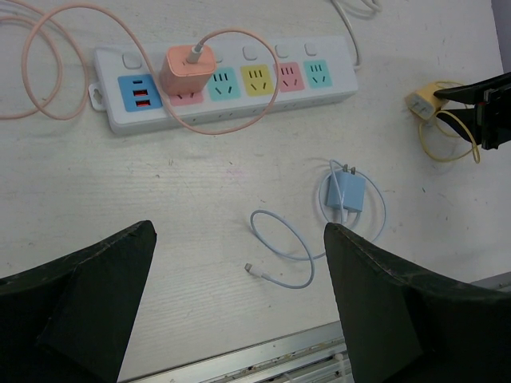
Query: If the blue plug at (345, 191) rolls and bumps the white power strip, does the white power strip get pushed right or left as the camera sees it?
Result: left
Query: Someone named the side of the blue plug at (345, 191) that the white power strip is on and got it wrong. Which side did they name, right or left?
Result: right
